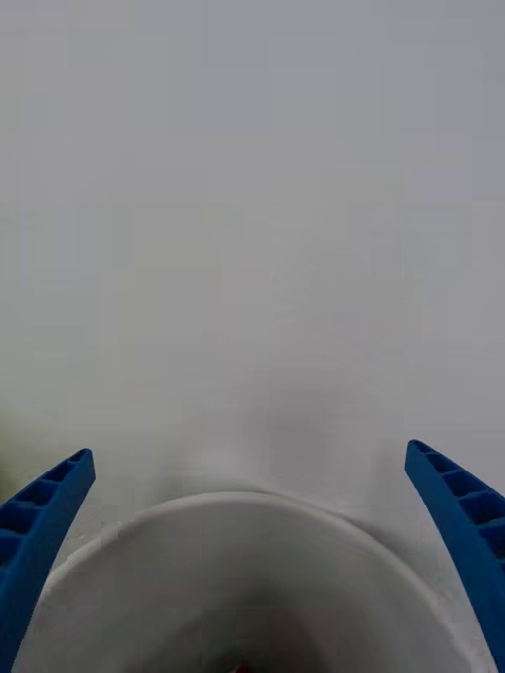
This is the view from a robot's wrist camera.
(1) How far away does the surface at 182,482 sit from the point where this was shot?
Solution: The camera is 25.4 centimeters from the surface at 182,482.
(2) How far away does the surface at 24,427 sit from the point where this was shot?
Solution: The camera is 27.3 centimeters from the surface at 24,427.
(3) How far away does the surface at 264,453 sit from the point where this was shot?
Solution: The camera is 24.2 centimeters from the surface at 264,453.
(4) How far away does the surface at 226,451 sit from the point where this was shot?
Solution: The camera is 24.2 centimeters from the surface at 226,451.
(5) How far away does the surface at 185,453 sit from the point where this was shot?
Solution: The camera is 25.0 centimeters from the surface at 185,453.
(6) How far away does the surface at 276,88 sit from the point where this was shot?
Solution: The camera is 26.2 centimeters from the surface at 276,88.
